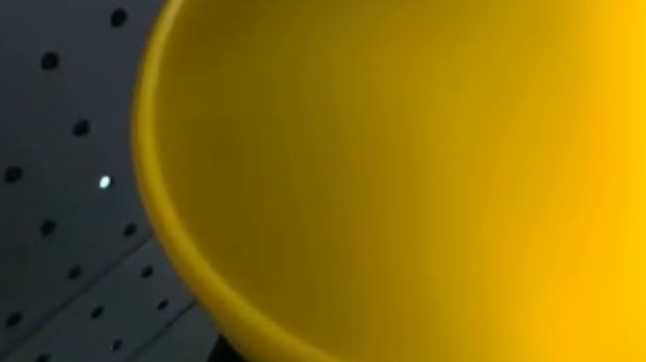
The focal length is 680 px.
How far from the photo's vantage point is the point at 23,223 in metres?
0.24

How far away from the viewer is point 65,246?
0.26m

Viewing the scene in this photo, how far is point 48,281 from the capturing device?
0.26 meters

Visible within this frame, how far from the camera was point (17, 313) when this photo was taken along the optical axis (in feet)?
0.85

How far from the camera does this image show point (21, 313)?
10.20 inches

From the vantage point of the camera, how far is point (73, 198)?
0.25 meters

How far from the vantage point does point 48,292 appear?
0.26m

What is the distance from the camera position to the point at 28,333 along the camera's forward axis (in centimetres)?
26.3

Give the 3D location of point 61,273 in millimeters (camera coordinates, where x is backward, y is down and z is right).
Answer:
(-265, 36, -98)

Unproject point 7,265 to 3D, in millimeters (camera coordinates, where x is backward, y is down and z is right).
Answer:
(-247, 30, -110)

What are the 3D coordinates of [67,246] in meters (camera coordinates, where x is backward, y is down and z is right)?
(-0.262, 0.025, -0.094)

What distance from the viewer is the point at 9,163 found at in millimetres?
228
